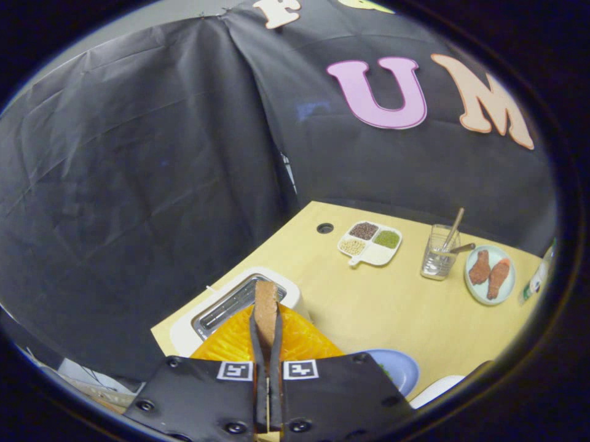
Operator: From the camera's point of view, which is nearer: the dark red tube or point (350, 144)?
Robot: Not in this picture
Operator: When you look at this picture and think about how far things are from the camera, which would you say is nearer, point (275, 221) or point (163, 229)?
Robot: Point (163, 229)
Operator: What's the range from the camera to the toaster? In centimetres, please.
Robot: 26.3 cm
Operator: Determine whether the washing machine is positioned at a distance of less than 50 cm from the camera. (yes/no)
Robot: Washing machine not visible
